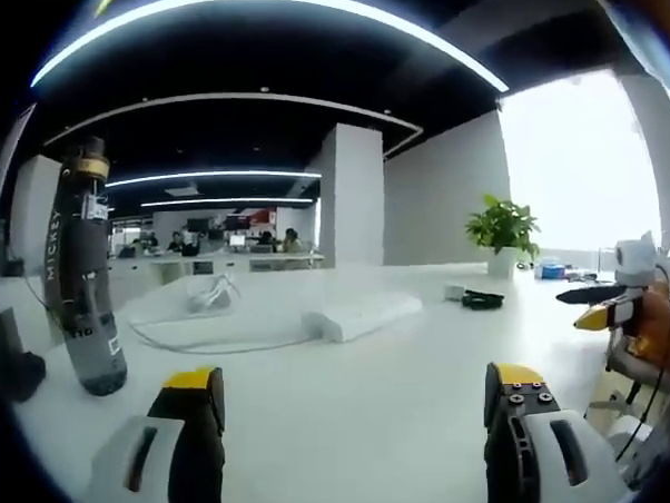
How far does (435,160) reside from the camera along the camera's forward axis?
9.070 ft

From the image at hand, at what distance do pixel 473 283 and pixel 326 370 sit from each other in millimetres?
637

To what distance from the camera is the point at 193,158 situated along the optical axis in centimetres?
367.4

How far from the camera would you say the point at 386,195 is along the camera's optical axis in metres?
3.752

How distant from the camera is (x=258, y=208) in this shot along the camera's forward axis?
4.982 metres

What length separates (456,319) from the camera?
1.135ft

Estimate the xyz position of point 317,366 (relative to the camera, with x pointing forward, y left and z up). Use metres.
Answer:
(0.227, 0.019, -0.121)

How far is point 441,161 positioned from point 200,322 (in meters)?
3.107

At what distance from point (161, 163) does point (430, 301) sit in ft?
16.553

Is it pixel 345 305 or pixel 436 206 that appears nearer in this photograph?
pixel 345 305

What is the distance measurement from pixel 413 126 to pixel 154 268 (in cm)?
370.2

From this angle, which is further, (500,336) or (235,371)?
(500,336)

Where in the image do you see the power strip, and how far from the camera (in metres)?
(364, 313), 0.356 metres

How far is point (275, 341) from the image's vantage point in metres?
0.292

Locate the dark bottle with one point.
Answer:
[85,280]

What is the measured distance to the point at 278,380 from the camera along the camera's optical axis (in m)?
0.198

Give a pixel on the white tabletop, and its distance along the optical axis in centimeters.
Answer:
(350,425), 13.5 centimeters

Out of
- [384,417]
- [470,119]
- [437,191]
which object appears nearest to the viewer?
[384,417]

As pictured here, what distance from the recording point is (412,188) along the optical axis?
320.9 cm

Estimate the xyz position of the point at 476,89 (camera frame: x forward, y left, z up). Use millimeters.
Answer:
(1836, -1564, 1874)
